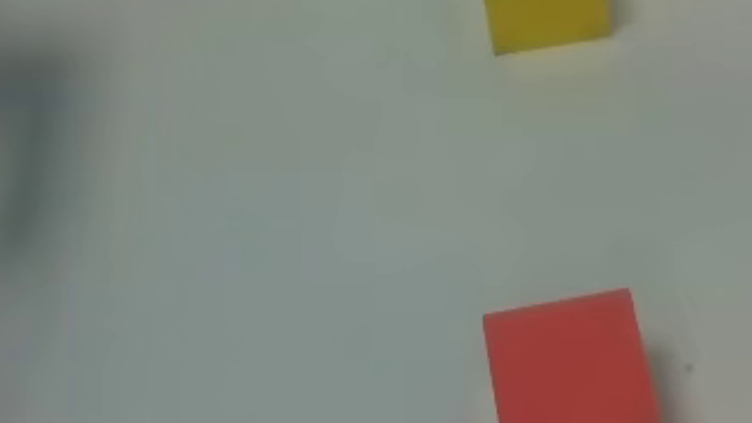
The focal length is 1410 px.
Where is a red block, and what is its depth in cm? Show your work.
Pixel: (572, 380)
Opposite edges: (496, 412), (650, 386)
Apparent size = sqrt((650 - 496)^2 + (412 - 386)^2) = 156 px
Physical size: about 4.0 cm
Distance from the camera = focal length * physical size / apparent size = 1410 * 4.0 / 156 = 36.2 cm
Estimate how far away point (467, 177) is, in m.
0.459
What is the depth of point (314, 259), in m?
0.448
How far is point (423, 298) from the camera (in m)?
0.433
